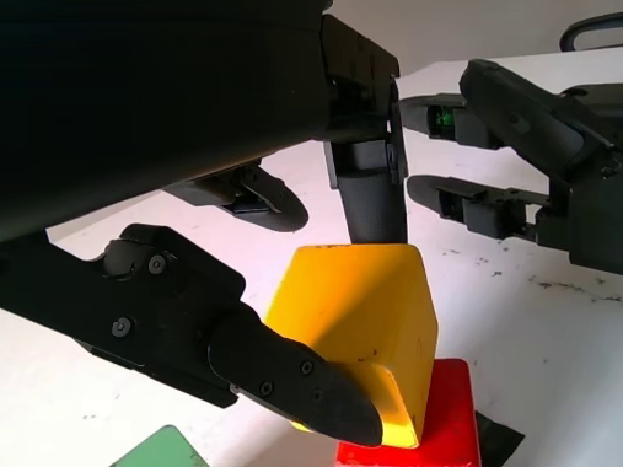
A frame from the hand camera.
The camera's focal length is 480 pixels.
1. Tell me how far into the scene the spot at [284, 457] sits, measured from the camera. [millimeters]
210 mm.
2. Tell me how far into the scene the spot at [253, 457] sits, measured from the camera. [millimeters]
213 mm.
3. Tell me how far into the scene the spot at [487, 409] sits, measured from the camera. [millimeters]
205 mm.
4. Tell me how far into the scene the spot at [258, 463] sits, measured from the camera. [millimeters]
210 mm.
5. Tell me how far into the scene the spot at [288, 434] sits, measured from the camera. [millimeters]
219 mm.
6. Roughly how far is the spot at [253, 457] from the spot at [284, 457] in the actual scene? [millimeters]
15 mm.
